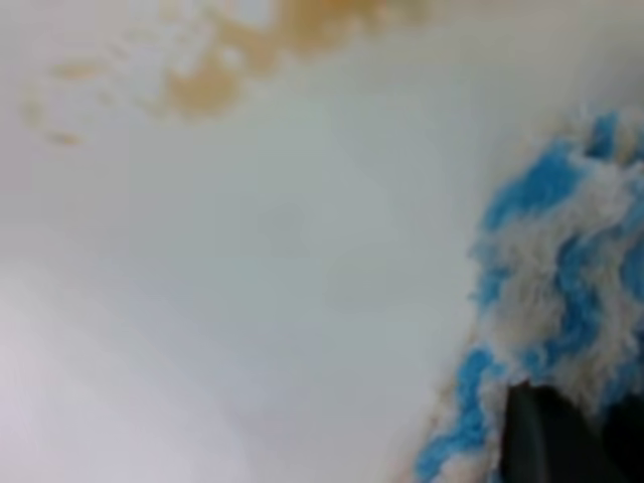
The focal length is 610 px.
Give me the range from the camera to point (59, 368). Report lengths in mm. 133 mm
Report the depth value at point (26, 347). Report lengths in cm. 13.3 cm
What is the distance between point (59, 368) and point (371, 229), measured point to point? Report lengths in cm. 7.4 cm
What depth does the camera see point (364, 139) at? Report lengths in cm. 11.3 cm
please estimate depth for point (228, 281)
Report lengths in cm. 12.3 cm
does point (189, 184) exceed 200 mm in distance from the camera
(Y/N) N
